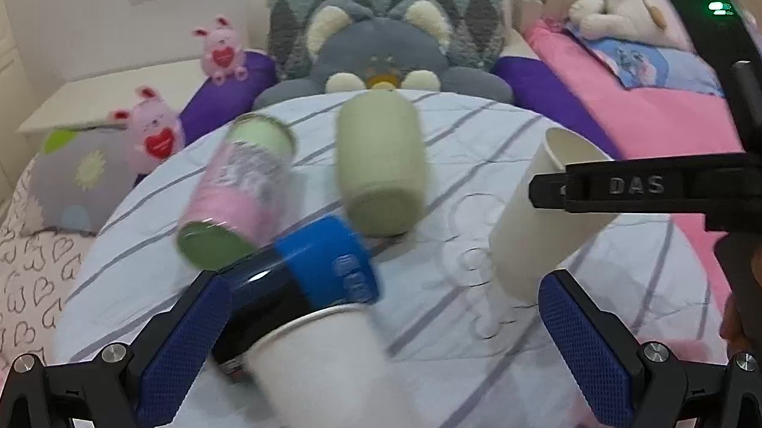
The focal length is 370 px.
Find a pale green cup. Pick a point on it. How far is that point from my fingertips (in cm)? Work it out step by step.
Where the fingertips would meet: at (381, 263), depth ~ 13.1 cm
Pale green cup: at (382, 174), depth ~ 25.1 cm
Forward = object depth - fingertip depth = 25.1 - 13.1 = 12.0 cm
Right of the fingertips ~ 0.0 cm
Down from the fingertips ~ -2.9 cm
Total distance = sqrt(forward**2 + right**2 + down**2) = sqrt(12.0**2 + 0.0**2 + (-2.9)**2) = 12.3 cm
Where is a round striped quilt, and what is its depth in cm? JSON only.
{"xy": [648, 287], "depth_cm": 22.2}
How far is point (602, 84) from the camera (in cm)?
79.9
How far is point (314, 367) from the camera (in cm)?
14.1
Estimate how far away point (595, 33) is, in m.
0.892
